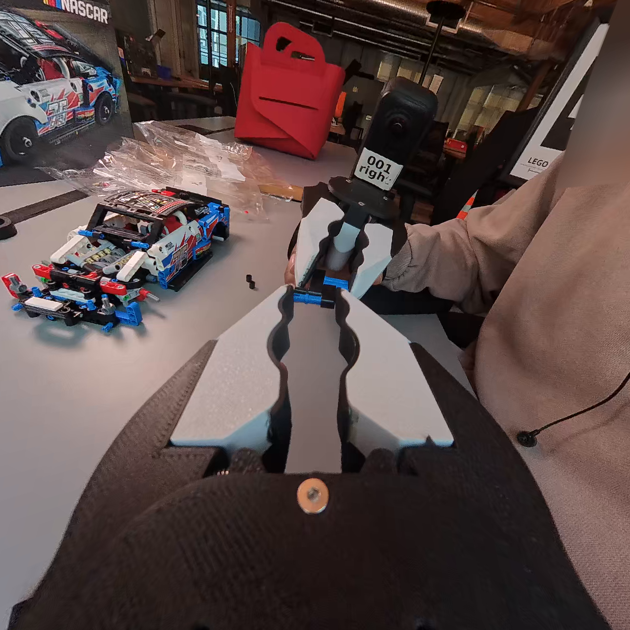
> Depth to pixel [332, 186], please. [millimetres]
237
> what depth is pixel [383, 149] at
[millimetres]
229
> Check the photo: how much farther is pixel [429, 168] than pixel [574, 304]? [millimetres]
3620
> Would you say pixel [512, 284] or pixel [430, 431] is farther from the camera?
pixel [512, 284]
